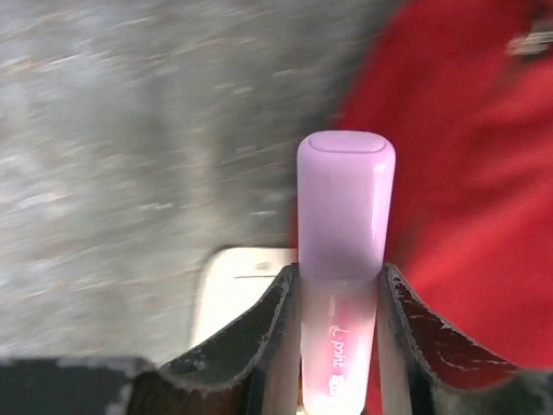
Depth estimate for the point at x=243, y=88, please. Measure in mm. Return JSON.
=> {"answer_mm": 265}
So how far away from us is the point at x=141, y=333 in this picture, in mm? Return JSON.
=> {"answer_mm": 285}
Could you tell me how far apart the point at x=419, y=307 and the point at x=112, y=64 really are, in mm? Return JSON.
=> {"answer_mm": 200}
Which one is more in the foreground, the point at x=112, y=64 or the point at x=419, y=307? Return JSON.
=> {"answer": "point at x=419, y=307"}
